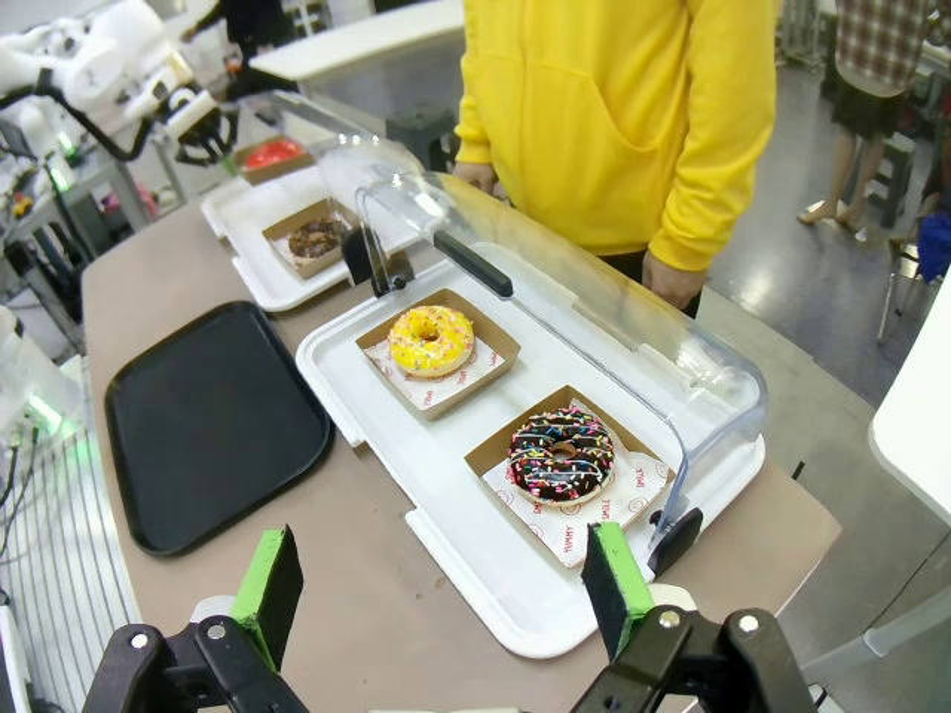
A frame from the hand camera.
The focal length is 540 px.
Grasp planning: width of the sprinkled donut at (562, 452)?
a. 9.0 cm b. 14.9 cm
a. 9.0 cm
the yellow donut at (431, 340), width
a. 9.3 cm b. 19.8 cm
a. 9.3 cm
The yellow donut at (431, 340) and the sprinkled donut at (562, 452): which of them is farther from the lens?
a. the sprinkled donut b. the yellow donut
b. the yellow donut
